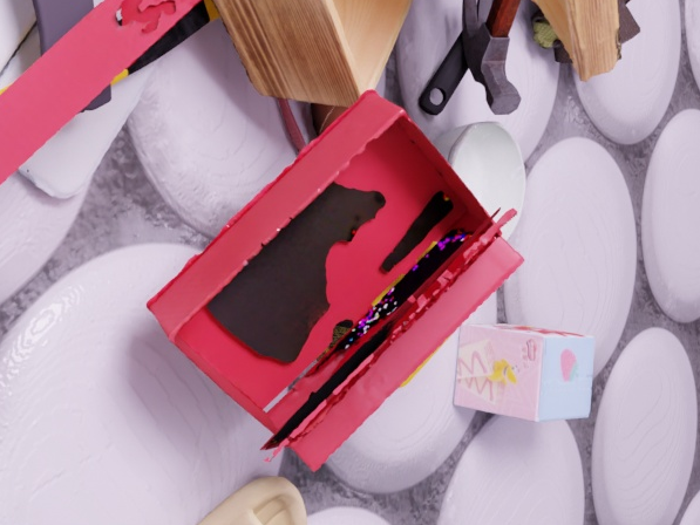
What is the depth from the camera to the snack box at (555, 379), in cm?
100.6
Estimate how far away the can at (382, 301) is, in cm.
84.7
